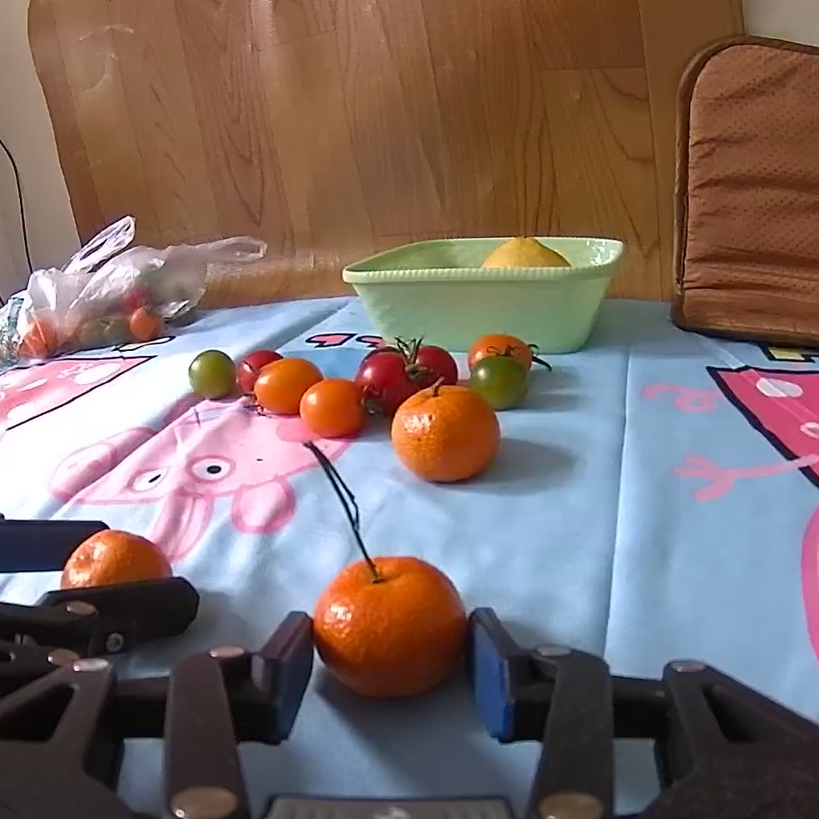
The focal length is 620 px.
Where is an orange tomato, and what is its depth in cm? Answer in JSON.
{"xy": [278, 387], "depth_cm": 30.6}
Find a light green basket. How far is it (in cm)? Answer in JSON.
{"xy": [436, 293], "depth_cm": 35.0}
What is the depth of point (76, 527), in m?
0.194
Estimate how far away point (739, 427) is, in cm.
24.1
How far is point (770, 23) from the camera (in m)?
0.324
